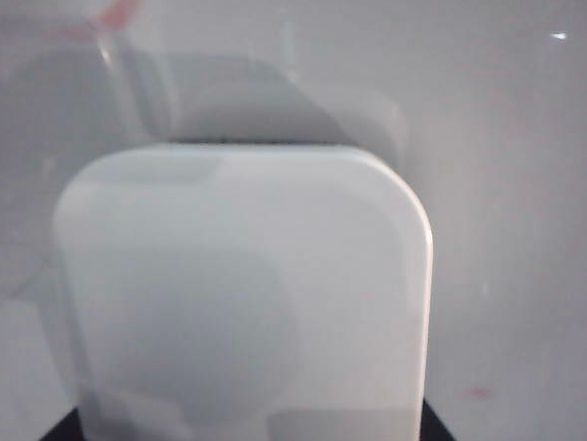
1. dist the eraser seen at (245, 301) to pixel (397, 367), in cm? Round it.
approx 3 centimeters
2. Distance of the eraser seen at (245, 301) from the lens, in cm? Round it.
That's 8 centimeters.
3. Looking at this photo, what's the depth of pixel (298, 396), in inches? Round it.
The camera is 3 inches from pixel (298, 396).
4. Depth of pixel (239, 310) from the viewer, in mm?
It's 81 millimeters away.
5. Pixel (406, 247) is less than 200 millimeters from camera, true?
Yes.
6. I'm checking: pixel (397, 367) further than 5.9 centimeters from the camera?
Yes.
